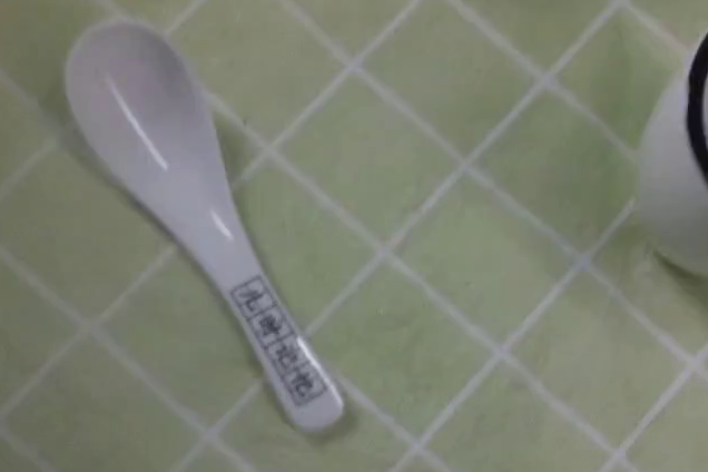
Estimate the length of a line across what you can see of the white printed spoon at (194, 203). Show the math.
Actual span ≈ 13.4 cm
Endpoints: (92, 28), (327, 430)
Span in pixels = √((327 − 92)² + (430 − 28)²) = 466 px
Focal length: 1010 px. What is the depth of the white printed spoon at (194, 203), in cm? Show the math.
Depth = focal length × actual span ÷ span in pixels = 1010 × 13.4 ÷ 466 = 29.0 cm
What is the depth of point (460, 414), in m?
0.311
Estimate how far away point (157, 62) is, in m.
0.294
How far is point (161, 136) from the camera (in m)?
0.296
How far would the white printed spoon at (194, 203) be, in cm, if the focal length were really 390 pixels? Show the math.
Depth = focal length × actual span ÷ span in pixels = 390 × 13.4 ÷ 466 = 11.2 cm
